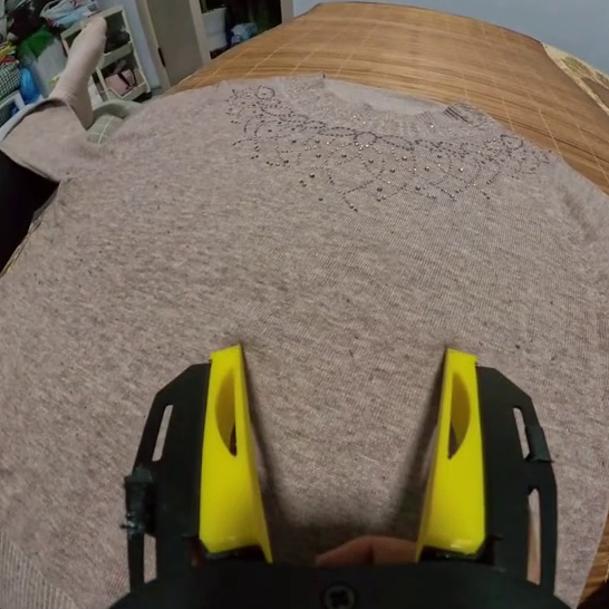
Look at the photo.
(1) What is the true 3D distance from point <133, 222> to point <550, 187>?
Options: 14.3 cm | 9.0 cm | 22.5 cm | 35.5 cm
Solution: 35.5 cm
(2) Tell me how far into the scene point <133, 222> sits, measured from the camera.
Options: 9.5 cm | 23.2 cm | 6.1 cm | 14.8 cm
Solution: 23.2 cm
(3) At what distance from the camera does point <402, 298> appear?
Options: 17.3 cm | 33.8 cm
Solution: 17.3 cm
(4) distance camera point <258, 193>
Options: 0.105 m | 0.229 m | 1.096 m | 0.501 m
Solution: 0.229 m
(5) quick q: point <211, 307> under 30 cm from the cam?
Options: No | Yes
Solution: Yes
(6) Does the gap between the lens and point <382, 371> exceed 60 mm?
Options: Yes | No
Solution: Yes
